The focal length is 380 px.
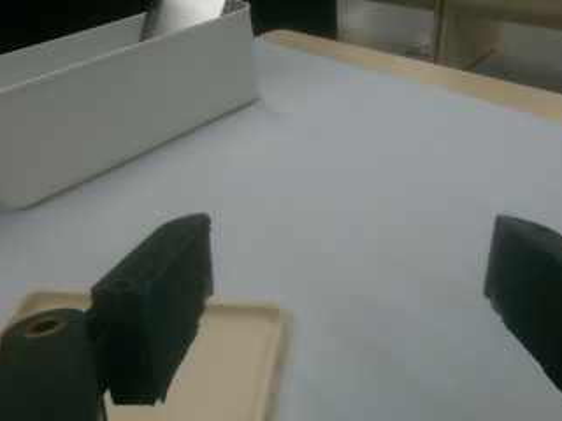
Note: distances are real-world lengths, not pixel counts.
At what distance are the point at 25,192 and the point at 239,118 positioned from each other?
0.199m

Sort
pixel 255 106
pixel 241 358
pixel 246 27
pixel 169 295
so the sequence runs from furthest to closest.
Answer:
pixel 255 106 > pixel 246 27 > pixel 241 358 > pixel 169 295

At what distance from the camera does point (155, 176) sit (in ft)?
1.134

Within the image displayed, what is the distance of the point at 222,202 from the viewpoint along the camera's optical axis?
0.304 metres

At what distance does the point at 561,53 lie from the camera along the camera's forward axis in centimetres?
182.7

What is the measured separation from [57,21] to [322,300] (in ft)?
2.358

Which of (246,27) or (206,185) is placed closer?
(206,185)

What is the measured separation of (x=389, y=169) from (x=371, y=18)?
2.612 metres

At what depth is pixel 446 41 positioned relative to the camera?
66.74 inches

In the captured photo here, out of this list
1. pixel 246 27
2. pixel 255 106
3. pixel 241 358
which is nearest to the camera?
pixel 241 358

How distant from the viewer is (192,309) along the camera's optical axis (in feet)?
0.274

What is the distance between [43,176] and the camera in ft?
1.090

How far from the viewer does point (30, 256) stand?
0.959 ft

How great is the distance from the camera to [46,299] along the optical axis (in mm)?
254

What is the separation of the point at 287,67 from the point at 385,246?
0.321 meters

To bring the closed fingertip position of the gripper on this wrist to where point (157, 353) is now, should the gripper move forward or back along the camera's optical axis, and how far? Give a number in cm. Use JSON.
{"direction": "back", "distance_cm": 4.3}

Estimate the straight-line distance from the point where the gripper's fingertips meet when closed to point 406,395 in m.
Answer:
0.110

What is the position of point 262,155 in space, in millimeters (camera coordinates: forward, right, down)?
(345, -16, -50)

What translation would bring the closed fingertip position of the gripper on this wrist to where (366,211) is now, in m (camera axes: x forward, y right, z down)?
(0.160, 0.043, -0.006)

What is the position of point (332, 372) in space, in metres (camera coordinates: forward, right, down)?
(0.190, 0.026, 0.082)

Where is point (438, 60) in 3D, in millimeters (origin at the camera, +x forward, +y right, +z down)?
(1716, 733, -700)

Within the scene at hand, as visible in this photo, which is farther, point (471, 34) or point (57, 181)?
point (471, 34)

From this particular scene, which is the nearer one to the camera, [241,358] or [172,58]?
[241,358]

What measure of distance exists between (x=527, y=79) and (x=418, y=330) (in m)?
1.966

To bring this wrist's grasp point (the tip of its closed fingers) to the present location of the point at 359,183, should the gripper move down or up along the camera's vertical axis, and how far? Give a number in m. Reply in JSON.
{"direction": "up", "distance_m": 0.028}

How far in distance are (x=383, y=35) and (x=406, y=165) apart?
88.40 inches

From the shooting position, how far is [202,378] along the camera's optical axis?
19.9cm
